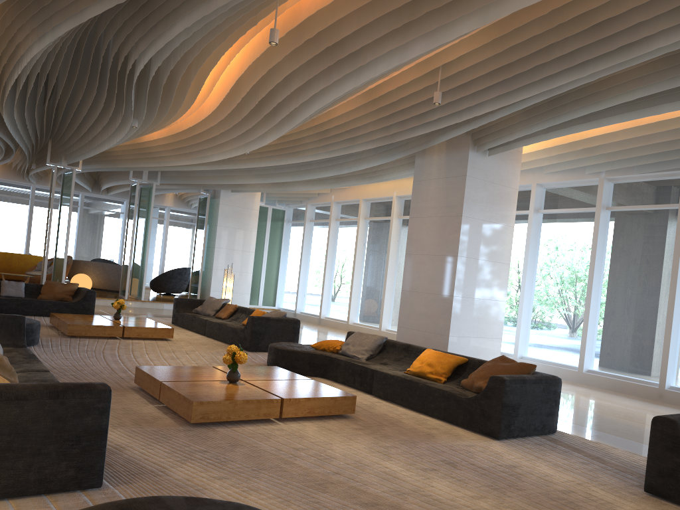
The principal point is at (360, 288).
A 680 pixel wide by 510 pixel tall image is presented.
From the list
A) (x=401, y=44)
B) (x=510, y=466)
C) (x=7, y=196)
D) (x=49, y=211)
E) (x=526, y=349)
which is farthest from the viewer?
(x=7, y=196)

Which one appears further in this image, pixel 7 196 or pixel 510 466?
pixel 7 196

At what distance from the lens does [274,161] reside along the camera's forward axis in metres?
12.0

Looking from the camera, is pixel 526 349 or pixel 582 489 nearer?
pixel 582 489

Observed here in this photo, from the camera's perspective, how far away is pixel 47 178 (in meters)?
20.5

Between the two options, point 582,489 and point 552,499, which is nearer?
point 552,499

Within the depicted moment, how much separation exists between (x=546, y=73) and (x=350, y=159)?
5940 millimetres

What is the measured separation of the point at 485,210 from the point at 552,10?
4152 millimetres

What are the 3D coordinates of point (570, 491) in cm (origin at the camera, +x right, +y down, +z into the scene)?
(146, 141, 408)

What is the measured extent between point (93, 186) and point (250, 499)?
20.4m

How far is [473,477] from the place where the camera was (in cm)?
418

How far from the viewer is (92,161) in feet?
49.3

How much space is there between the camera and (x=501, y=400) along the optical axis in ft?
17.4

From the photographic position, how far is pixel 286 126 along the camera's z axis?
30.0ft

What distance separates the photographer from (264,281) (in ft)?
60.2

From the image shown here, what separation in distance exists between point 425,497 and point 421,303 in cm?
614

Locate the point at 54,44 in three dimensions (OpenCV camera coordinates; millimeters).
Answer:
(-3566, -2843, 6856)

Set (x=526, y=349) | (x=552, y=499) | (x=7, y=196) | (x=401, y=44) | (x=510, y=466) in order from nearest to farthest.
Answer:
(x=552, y=499) → (x=510, y=466) → (x=401, y=44) → (x=526, y=349) → (x=7, y=196)

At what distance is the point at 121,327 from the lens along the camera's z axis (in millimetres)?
9244

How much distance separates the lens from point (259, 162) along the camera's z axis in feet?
40.6

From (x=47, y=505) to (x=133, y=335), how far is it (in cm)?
671

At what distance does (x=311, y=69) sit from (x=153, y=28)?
1808mm

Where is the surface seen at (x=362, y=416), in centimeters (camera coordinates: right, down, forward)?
(2, 123, 572)
